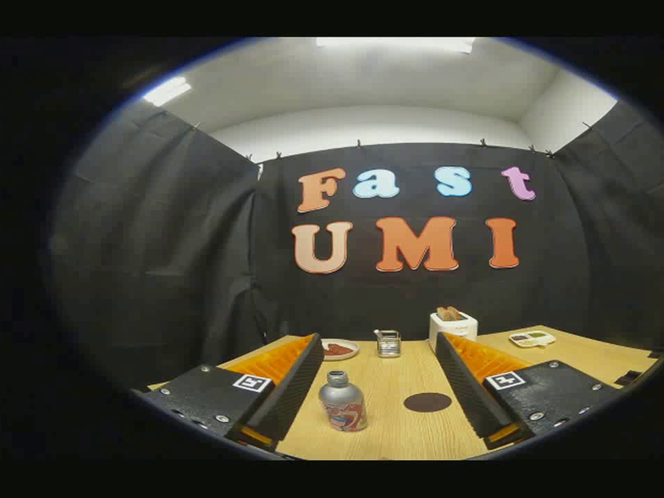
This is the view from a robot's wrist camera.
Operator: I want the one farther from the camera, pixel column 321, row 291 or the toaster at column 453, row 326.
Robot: pixel column 321, row 291
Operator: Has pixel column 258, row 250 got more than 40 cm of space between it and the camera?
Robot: yes
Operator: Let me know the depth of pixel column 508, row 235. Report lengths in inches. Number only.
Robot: 29.1
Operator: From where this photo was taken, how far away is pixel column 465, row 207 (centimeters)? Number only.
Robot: 81.7
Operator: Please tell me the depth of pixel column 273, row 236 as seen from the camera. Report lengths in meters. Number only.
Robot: 1.073
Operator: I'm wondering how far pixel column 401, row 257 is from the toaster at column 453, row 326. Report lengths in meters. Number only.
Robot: 0.391
